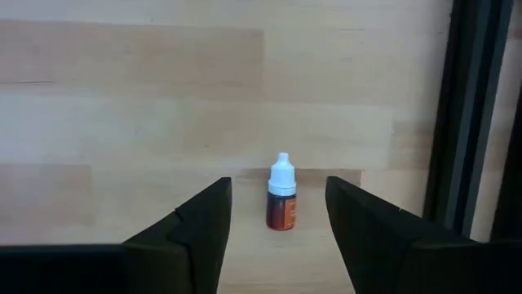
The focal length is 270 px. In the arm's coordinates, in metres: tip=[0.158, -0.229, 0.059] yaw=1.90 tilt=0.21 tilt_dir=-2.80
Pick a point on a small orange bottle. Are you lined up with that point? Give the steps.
Small orange bottle: at (281, 183)
Spot straight below the gripper: (276, 159)
Gap right in the picture ≈ 0.004 m
Gap up in the picture ≈ -0.014 m
Picture right, in the arm's axes = (cos(yaw), sin(yaw)) = (cos(1.90), sin(1.90)) = (-0.323, 0.946)
Picture up, in the arm's axes = (-sin(yaw), cos(yaw)) = (-0.946, -0.323)
Move = gap right × picture right + gap up × picture up = 0.004 × (-0.323, 0.946) + (-0.014) × (-0.946, -0.323) = (0.012, 0.008) m
New position = tip + move = (0.158, -0.229) + (0.012, 0.008) = (0.170, -0.221) m
Distance to move = √(0.012² + 0.008²) = 0.014 m
Lined up (within 0.02 m)? 0.014 < 0.02, so yes
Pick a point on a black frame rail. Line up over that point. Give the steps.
Black frame rail: at (481, 16)
Spot straight below the gripper: (276, 159)
Gap right in the picture ≈ 0.114 m
Gap up in the picture ≈ 0.085 m
Picture right, in the arm's axes = (cos(yaw), sin(yaw)) = (cos(1.90), sin(1.90)) = (-0.323, 0.946)
Picture up, in the arm's axes = (-sin(yaw), cos(yaw)) = (-0.946, -0.323)
Move = gap right × picture right + gap up × picture up = 0.114 × (-0.323, 0.946) + 0.085 × (-0.946, -0.323) = (-0.117, 0.080) m
New position = tip + move = (0.158, -0.229) + (-0.117, 0.080) = (0.041, -0.149) m
Distance to move = √((-0.117)² + 0.080²) = 0.142 m
Lined up before moving (within 0.02 m)? 0.142 ≥ 0.02, so no
